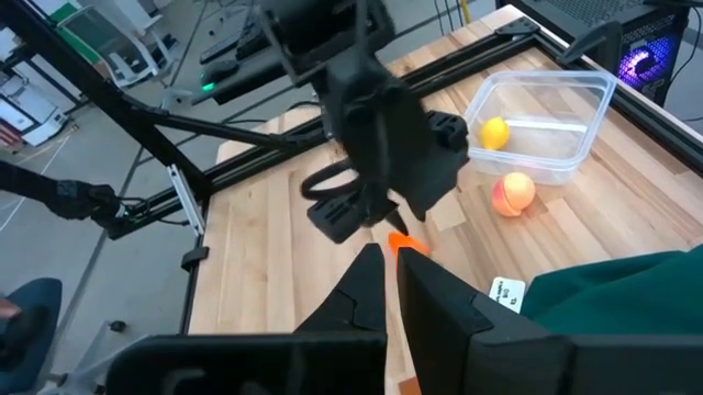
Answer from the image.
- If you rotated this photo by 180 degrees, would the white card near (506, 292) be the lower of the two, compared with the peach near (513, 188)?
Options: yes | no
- no
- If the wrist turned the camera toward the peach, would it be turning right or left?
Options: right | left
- right
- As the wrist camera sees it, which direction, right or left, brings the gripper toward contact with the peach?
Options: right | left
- right
